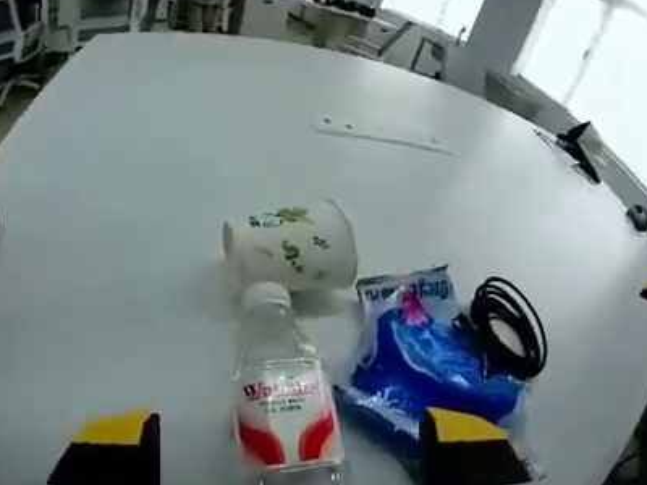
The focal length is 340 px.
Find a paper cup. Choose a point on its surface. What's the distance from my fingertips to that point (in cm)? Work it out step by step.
Where the fingertips would meet: pixel (283, 396), depth ~ 12.4 cm
Paper cup: pixel (296, 246), depth ~ 22.3 cm
Forward = object depth - fingertip depth = 22.3 - 12.4 = 9.9 cm
Right of the fingertips ~ 0.7 cm
Down from the fingertips ~ -6.3 cm
Distance = sqrt(forward**2 + right**2 + down**2) = sqrt(9.9**2 + 0.7**2 + (-6.3)**2) = 11.8 cm
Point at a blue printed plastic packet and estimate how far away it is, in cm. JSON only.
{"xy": [421, 362], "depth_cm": 20.5}
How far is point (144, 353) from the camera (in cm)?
20.5
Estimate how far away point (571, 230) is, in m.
0.541
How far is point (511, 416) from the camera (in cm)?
18.3
